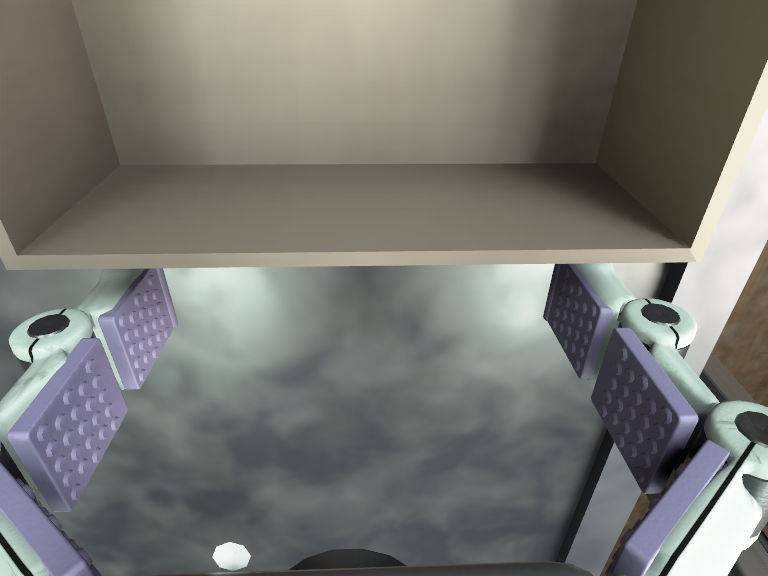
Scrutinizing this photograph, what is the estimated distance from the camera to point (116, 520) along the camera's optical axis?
263 mm

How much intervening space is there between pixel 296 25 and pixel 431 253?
0.062 m

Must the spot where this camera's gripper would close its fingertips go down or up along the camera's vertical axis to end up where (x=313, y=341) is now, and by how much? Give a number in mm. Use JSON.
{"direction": "down", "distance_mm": 22}

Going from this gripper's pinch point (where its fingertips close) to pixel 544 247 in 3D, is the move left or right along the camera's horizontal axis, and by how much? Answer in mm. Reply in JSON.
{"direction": "right", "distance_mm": 36}

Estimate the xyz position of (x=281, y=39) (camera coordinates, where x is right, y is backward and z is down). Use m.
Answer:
(-0.023, -0.112, -0.056)

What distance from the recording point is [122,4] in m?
0.107

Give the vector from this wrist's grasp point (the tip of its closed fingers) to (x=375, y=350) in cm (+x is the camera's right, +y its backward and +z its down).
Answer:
(0.3, -6.4, 2.6)

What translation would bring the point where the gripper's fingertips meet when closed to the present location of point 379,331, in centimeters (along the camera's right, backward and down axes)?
(0.4, -5.8, 1.8)

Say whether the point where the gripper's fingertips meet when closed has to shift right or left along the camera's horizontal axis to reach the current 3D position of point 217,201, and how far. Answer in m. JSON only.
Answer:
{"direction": "left", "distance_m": 0.030}

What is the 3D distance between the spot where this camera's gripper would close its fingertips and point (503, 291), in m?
0.072

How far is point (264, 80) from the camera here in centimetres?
11.7

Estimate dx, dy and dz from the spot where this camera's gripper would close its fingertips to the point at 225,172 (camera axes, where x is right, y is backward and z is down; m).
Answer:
(-0.033, 0.016, -0.028)

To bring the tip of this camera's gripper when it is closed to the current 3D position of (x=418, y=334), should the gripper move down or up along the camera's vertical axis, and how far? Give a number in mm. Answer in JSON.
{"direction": "down", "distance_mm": 19}

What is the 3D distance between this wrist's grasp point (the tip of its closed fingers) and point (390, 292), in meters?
0.049

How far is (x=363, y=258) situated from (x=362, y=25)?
5.7 cm

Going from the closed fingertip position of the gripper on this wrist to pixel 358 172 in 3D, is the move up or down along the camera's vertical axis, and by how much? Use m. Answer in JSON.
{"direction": "up", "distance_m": 0.028}

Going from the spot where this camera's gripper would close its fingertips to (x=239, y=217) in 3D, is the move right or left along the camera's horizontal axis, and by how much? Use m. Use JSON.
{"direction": "left", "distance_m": 0.024}

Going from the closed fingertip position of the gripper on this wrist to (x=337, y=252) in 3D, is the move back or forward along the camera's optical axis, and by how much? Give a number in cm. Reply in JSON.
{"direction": "back", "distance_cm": 4.9}

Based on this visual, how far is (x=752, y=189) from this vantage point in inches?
6.34

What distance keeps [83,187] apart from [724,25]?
0.129 m
